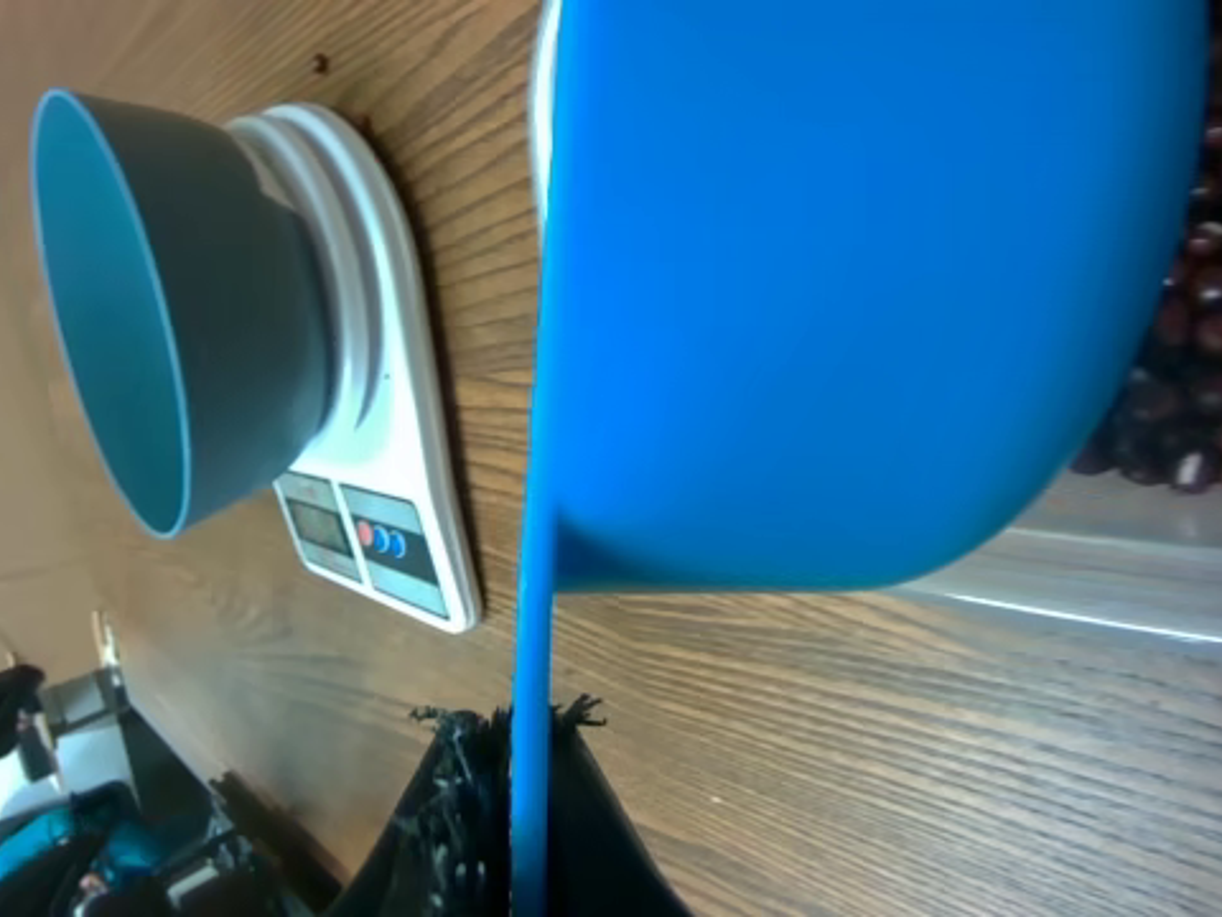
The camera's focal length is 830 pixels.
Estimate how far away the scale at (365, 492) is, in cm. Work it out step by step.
Physical size ≈ 21.5 cm
Opposite edges: (299, 105), (388, 604)
Size in the image = √((388 − 299)² + (604 − 105)²) = 507 px
Depth = focal length × physical size ÷ size in the image = 830 × 21.5 ÷ 507 = 35.2 cm
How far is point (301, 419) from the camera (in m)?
0.303
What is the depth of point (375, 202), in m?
0.300
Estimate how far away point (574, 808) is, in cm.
6.8
